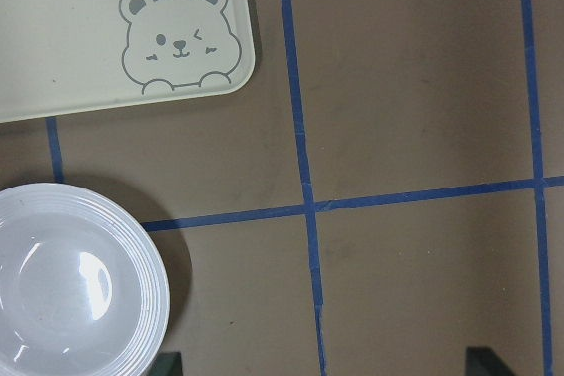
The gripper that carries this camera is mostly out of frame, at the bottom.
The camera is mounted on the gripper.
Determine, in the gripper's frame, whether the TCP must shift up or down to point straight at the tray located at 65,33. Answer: up
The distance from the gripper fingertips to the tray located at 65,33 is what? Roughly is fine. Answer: 418 millimetres
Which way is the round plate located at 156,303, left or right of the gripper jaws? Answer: left
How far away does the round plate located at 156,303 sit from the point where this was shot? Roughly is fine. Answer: 450 millimetres
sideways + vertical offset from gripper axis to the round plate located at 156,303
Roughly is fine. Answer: left: 139 millimetres / down: 82 millimetres
